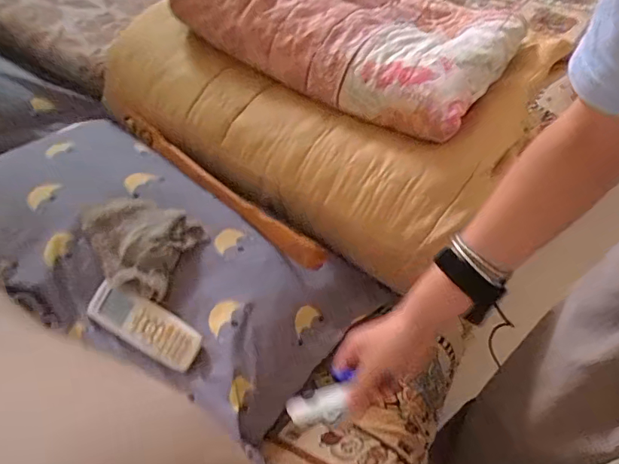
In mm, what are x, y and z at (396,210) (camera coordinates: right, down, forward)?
(119, -29, 624)

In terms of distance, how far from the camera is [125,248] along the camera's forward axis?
58.5 centimetres

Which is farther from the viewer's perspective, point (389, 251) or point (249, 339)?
point (389, 251)

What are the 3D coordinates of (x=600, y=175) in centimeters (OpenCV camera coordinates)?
(23.6, -4.6, 37.0)

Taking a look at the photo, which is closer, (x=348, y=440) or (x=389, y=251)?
(x=348, y=440)

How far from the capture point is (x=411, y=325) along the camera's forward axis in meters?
0.446

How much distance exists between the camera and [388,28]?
2.358 feet

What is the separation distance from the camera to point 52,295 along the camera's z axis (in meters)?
0.589

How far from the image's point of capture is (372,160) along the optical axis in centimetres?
64.5

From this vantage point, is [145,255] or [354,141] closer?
[145,255]

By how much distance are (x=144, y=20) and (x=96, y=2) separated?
16.04 inches

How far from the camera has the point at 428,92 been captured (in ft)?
2.018

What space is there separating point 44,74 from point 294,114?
0.695m

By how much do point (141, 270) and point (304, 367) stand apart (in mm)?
246

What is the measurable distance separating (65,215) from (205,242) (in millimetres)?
190

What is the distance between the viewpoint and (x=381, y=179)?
63.8cm

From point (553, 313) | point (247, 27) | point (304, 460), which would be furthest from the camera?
point (247, 27)

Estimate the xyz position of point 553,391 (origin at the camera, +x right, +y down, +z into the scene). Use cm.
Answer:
(30.4, 19.9, 57.0)

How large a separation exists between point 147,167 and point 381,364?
49.8cm

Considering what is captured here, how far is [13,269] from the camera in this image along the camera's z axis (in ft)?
2.007

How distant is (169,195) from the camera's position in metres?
0.663

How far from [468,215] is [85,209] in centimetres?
51.7

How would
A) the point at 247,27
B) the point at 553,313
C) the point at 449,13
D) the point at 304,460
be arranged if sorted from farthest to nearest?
1. the point at 449,13
2. the point at 247,27
3. the point at 553,313
4. the point at 304,460
